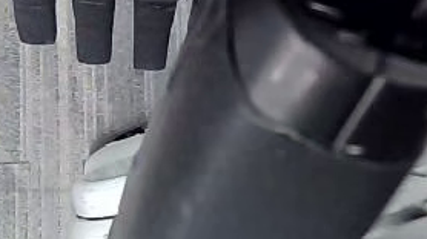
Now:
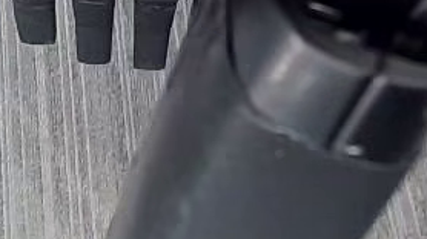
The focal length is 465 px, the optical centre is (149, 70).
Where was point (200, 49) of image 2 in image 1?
on the gripper
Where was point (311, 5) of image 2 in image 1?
on the gripper
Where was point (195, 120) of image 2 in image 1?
on the gripper
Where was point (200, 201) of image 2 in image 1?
on the gripper
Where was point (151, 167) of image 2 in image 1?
on the gripper
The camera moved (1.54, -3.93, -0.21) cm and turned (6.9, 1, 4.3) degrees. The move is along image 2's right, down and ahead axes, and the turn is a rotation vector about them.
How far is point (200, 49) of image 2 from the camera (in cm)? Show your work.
Match in image 1: it moves with the camera, so can't triangulate
Depth ≈ 6.0 cm
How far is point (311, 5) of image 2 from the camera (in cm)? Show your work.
Match in image 1: it moves with the camera, so can't triangulate
Depth ≈ 5.7 cm
